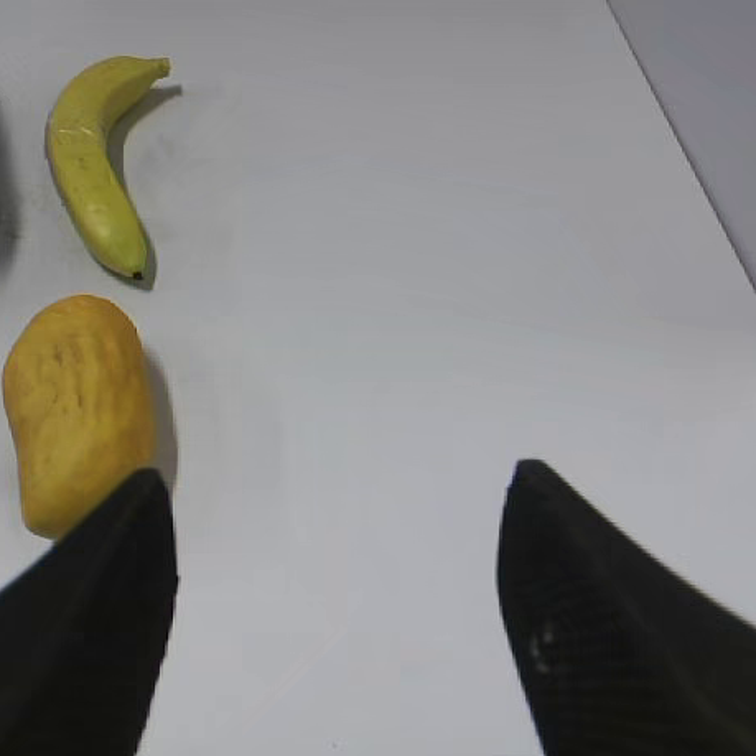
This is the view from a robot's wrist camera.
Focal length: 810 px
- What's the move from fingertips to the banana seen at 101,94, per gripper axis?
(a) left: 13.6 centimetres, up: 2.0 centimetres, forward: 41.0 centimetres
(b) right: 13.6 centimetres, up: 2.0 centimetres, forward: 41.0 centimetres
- (a) left: 13.6 centimetres, up: 2.0 centimetres, forward: 41.0 centimetres
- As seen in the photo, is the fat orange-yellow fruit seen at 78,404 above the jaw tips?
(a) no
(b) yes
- (b) yes
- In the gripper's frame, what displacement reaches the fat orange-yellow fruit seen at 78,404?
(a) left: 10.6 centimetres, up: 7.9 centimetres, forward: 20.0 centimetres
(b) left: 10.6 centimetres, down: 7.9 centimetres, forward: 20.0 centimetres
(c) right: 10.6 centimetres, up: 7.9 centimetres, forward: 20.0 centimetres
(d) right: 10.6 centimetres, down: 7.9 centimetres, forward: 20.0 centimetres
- (b) left: 10.6 centimetres, down: 7.9 centimetres, forward: 20.0 centimetres
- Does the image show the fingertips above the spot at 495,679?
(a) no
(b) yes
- (b) yes
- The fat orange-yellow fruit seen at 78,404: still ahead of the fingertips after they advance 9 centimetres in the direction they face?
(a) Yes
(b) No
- (a) Yes
